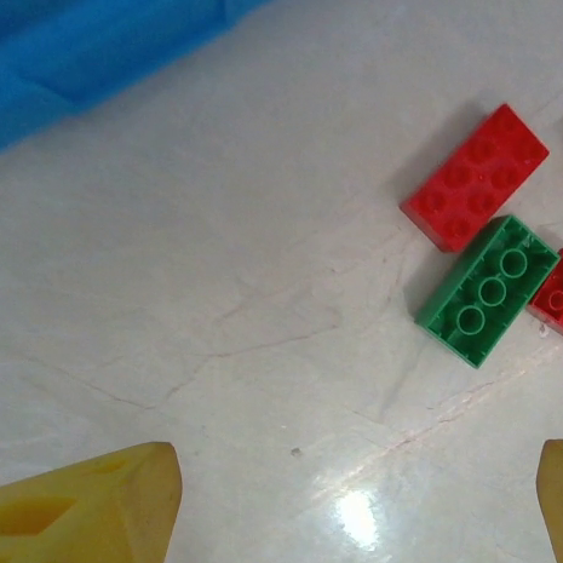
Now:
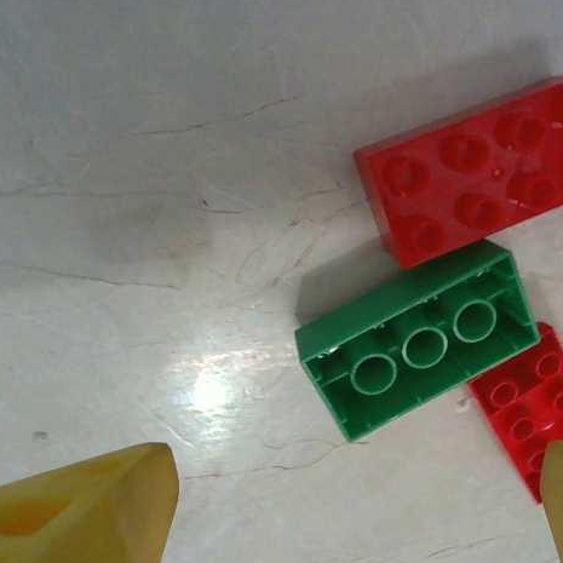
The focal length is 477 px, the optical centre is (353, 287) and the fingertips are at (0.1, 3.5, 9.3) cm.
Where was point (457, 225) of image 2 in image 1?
[473, 215]
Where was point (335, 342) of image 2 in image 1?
[439, 307]
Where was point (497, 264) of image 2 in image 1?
[508, 225]
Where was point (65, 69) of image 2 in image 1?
[244, 234]
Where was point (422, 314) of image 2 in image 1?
[481, 274]
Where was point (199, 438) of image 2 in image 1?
[385, 419]
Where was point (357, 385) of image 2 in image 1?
[464, 331]
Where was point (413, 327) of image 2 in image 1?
[479, 282]
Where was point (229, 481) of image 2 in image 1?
[417, 443]
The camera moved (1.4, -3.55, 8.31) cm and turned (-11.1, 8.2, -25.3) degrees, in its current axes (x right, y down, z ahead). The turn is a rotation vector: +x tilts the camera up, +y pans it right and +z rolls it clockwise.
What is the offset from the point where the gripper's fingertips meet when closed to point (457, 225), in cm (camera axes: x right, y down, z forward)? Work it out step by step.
Same point in image 1: (473, 215)
Lens distortion: small
Without the rotation = (473, 215) rotated by (11.1, -8.2, 25.3) degrees = (447, 168)
Parallax in y = 168 - 225 = -57 px
Pixels from centre = 168 - 287 = -119 px
Depth = (focal length * move down - pixels from centre * move ahead) / parallax = (477 * (-3.55) - (-119) * 8.31) / (-57) = (-1693.35 - (-988.89)) / (-57) = -704.46 / (-57) = 12.4 cm
Right of the camera = (x - centre x) * depth / focal length = (457 - 353) * 12.4 / 477 = 2.7 cm
Down from the camera = (y - centre y) * depth / focal length = (225 - 287) * 12.4 / 477 = -1.6 cm
From the fingertips = (right, down, depth) - fingertips = (2.7, -1.6, 12.4) - (0.1, 3.5, 9.3) = (2.6, -5.1, 3.1) cm
If I closed now, would that point be between the fingertips? no
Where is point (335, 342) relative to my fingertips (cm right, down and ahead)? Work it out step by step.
Same point in image 1: (439, 307)
Lens distortion: small
Without the rotation = (439, 307) rotated by (11.1, -8.2, 25.3) degrees = (376, 237)
Parallax in y = 237 - 342 = -105 px
Pixels from centre = 237 - 287 = -50 px
Depth = (focal length * move down - pixels from centre * move ahead) / parallax = (477 * (-3.55) - (-50) * 8.31) / (-105) = (-1693.35 - (-415.5)) / (-105) = -1277.85 / (-105) = 12.2 cm
Right of the camera = (x - centre x) * depth / focal length = (335 - 353) * 12.2 / 477 = -0.5 cm
Down from the camera = (y - centre y) * depth / focal length = (342 - 287) * 12.2 / 477 = 1.4 cm
From the fingertips = (right, down, depth) - fingertips = (-0.5, 1.4, 12.2) - (0.1, 3.5, 9.3) = (-0.6, -2.1, 2.9) cm
If I closed now, would that point be between the fingertips? no
